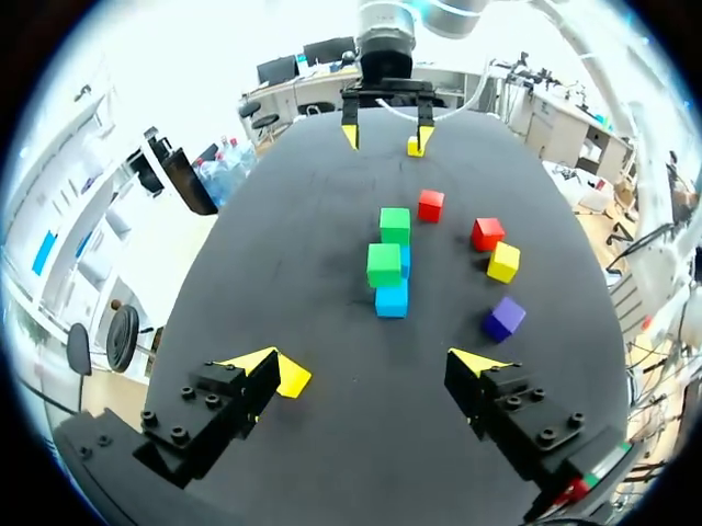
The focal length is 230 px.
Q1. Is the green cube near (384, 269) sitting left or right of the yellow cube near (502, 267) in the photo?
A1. left

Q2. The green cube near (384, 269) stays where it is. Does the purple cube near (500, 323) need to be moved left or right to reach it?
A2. left

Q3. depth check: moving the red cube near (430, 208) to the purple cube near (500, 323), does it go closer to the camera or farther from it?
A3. closer

